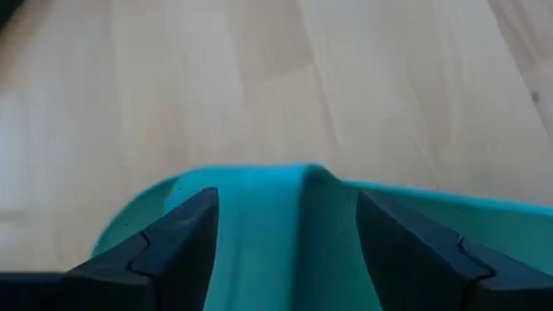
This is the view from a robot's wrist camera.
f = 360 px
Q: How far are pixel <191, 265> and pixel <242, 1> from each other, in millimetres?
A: It's about 215 millimetres.
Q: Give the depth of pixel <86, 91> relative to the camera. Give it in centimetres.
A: It's about 27.8 centimetres away.
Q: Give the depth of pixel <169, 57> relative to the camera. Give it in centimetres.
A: The camera is 25.8 centimetres from pixel <169, 57>.
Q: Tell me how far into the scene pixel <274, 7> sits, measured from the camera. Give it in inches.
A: I'd say 9.4 inches.
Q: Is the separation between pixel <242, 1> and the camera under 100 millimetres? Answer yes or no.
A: No
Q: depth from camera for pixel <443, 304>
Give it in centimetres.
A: I'd estimate 6.8 centimetres.
